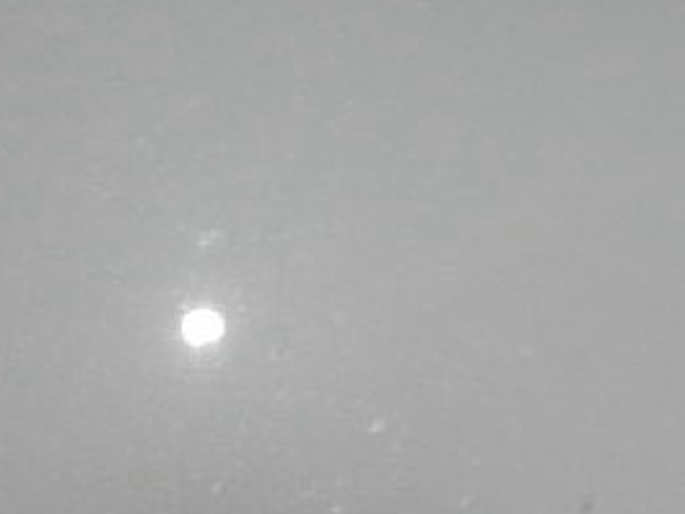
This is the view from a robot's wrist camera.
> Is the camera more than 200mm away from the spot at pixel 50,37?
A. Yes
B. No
A. Yes
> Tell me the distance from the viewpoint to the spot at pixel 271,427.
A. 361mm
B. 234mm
A. 361mm
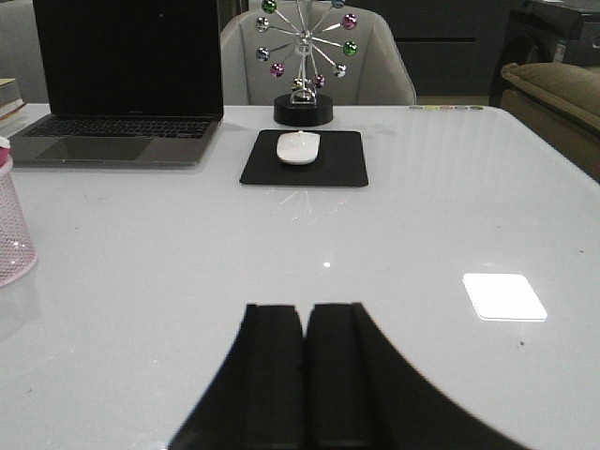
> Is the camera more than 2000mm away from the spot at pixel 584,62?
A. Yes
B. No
B. No
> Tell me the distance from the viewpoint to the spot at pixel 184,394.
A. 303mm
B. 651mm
A. 303mm
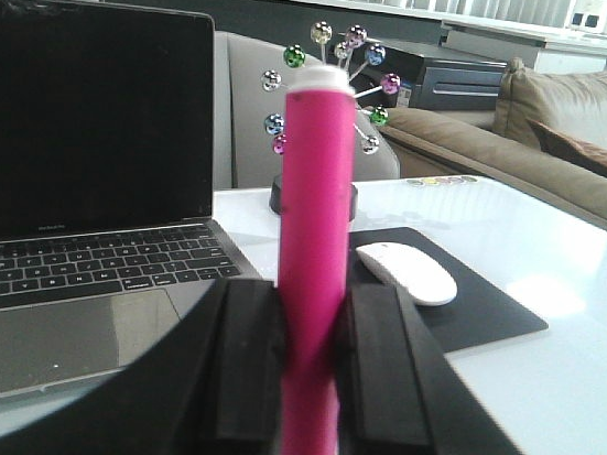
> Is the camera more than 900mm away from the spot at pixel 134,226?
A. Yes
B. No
B. No
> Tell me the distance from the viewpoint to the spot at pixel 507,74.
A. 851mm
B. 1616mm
B. 1616mm
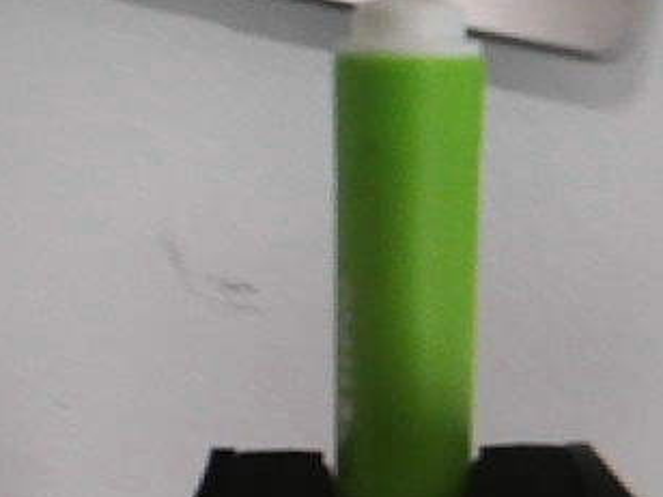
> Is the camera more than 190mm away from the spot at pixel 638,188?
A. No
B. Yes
B. Yes
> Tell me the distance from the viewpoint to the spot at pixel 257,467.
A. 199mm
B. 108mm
B. 108mm
